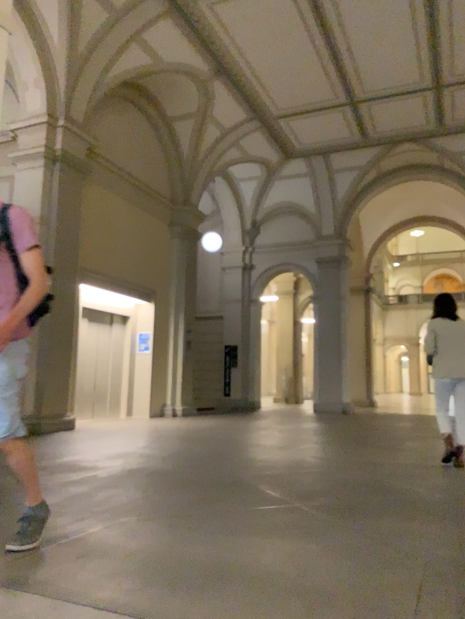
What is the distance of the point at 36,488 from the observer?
2496 mm

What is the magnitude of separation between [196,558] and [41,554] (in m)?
0.69

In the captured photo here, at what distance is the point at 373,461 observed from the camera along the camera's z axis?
4754 millimetres

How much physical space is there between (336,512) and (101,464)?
2182 mm

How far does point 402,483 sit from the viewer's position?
3.92 meters

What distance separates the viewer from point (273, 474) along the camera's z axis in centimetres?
421

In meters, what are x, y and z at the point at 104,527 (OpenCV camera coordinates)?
(-0.67, 1.15, 2.72)

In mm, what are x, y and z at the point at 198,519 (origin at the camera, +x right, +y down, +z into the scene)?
(-193, 1178, 2889)

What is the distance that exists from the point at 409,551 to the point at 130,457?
2949mm

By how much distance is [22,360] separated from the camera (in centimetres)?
227

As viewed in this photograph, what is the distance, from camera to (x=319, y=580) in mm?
2076

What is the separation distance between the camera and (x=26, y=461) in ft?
7.84

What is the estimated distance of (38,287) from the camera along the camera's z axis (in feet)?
7.70

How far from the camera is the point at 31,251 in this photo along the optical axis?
91.5 inches

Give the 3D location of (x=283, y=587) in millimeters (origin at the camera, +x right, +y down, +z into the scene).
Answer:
(191, 1075, 1999)
